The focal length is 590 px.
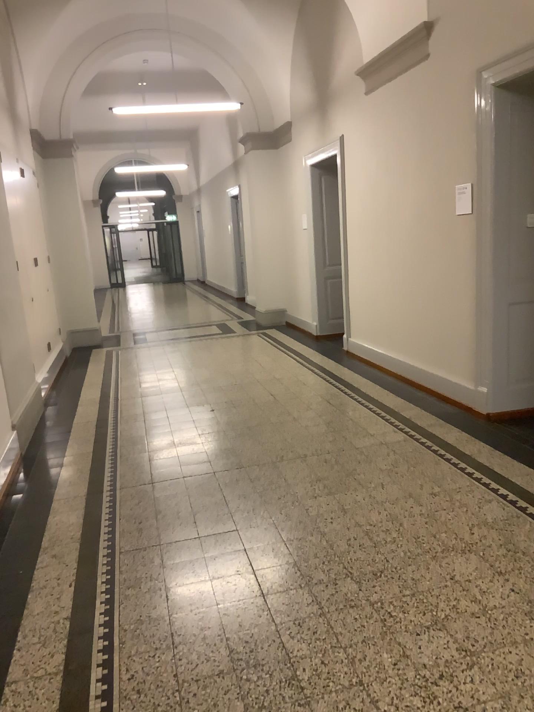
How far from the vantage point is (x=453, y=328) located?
483 cm

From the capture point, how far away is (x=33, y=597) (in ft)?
8.60

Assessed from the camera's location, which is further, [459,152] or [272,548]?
[459,152]

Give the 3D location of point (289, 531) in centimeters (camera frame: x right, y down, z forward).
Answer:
(12, 94, 303)

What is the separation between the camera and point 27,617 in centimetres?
248

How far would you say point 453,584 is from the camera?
2.49 metres

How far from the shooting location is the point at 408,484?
3.47m

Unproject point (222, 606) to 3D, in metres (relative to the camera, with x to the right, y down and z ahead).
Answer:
(-0.18, 1.07, 2.45)

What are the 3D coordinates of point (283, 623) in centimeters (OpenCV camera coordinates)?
(7, 108, 233)

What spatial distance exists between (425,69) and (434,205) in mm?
1073

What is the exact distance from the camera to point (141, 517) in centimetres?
329

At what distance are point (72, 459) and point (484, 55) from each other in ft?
13.2

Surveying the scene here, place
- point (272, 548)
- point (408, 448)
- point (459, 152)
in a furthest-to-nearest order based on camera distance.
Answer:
point (459, 152) → point (408, 448) → point (272, 548)

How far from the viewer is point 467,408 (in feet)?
15.4

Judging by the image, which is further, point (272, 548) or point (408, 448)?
point (408, 448)

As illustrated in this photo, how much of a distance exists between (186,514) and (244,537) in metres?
0.44

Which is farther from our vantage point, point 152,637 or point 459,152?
point 459,152

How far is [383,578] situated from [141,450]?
2256 mm

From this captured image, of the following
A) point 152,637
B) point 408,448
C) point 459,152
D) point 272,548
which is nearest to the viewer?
point 152,637

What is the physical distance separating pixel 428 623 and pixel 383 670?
309mm

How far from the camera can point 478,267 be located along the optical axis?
168 inches

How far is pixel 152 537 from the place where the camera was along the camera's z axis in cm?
306

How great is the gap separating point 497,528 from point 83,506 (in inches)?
89.8
